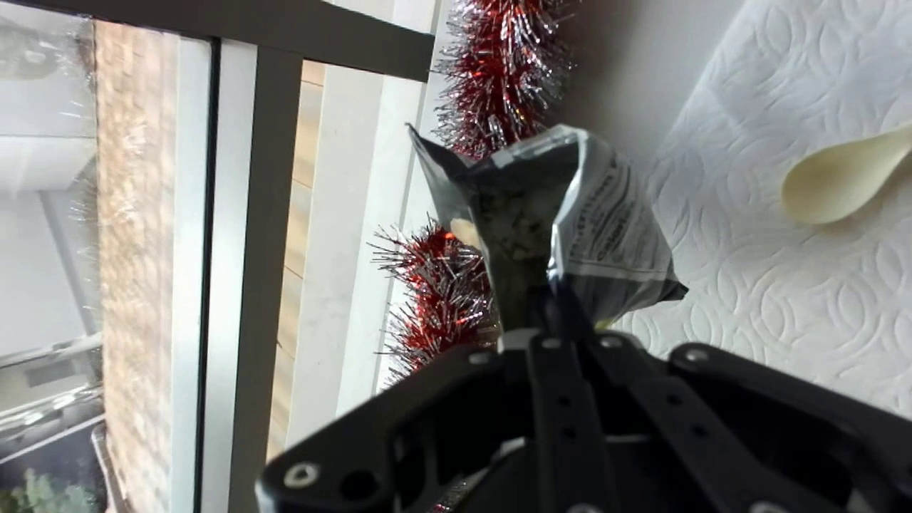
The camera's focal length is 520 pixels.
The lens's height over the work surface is 332 mm.
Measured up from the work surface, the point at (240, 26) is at 88 mm.
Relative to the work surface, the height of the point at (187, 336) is 59 mm.
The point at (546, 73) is 19 mm above the work surface.
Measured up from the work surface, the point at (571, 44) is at 0 mm.
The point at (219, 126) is 61 mm above the work surface.
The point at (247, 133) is 60 mm above the work surface.
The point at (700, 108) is 0 mm above the work surface.
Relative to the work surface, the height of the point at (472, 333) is 23 mm.
